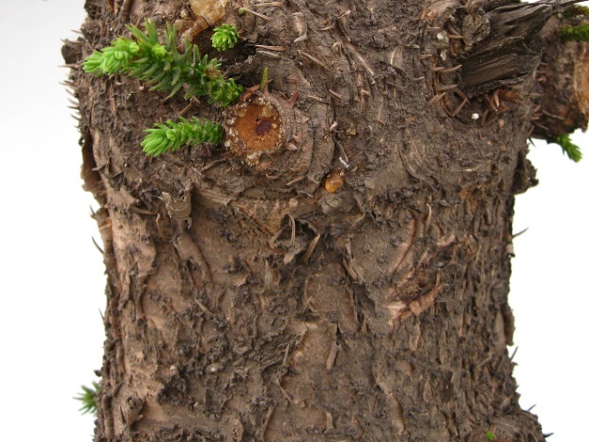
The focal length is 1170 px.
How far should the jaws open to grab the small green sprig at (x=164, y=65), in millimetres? 25 millimetres
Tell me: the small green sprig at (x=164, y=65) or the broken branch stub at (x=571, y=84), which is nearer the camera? the small green sprig
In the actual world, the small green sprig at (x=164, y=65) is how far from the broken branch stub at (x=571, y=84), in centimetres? 22.6 centimetres
